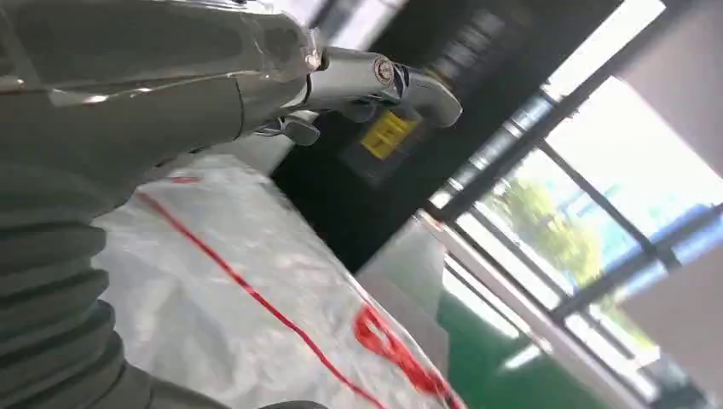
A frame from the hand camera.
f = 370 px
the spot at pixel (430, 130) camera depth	306 mm.
